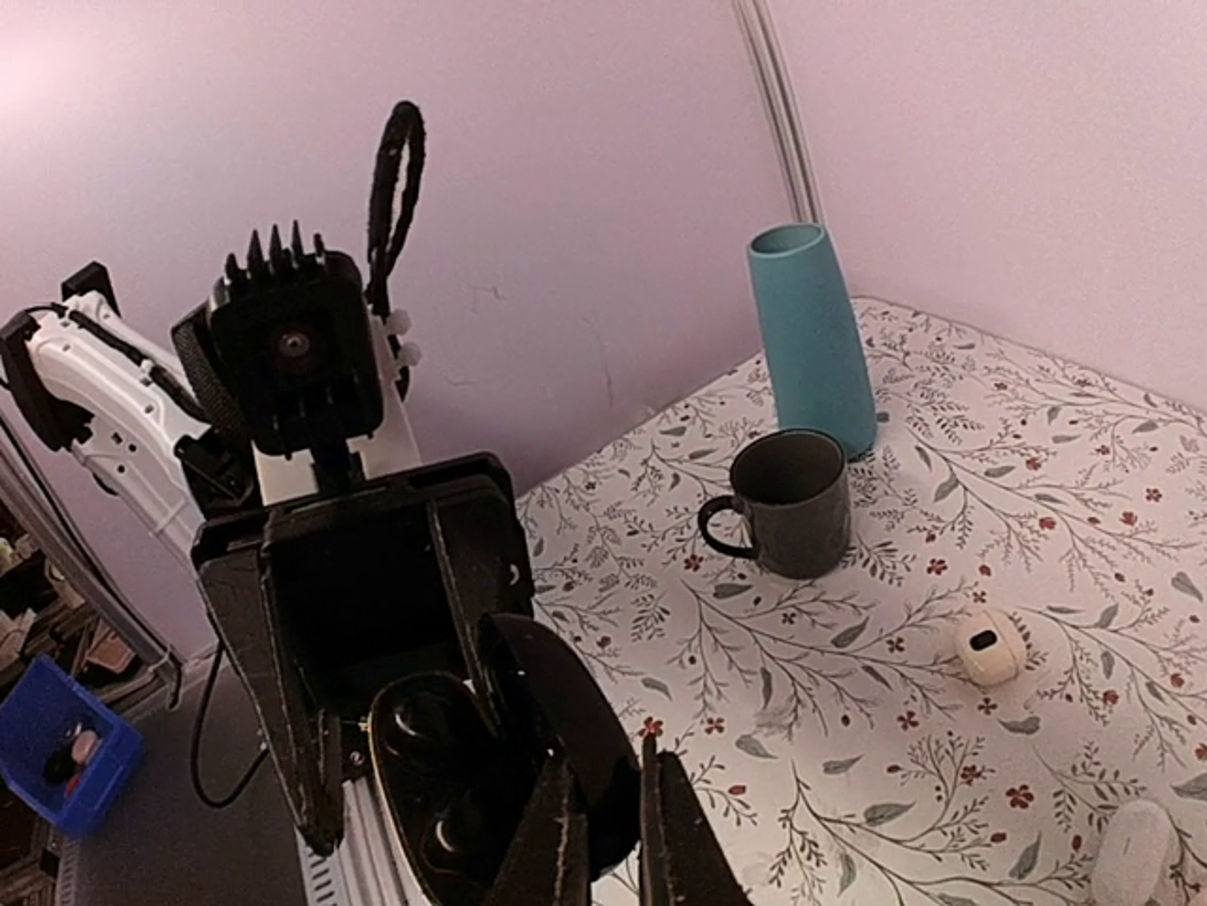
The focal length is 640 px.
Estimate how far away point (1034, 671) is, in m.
0.346
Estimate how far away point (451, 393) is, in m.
0.720
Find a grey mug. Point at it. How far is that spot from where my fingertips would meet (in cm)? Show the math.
Where the fingertips would meet: at (614, 778), depth ≈ 9.3 cm
Grey mug: at (794, 523), depth ≈ 45.3 cm
Forward = object depth - fingertip depth = 45.3 - 9.3 = 36.0 cm
Right of the fingertips ≈ 13.6 cm
Down from the fingertips ≈ 0.2 cm
Straight-line distance = √(forward² + right² + down²) = √(36.0² + 13.6² + 0.2²) = 38.5 cm
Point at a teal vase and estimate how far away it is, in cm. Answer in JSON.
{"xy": [806, 316], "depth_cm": 50.2}
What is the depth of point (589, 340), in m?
0.773
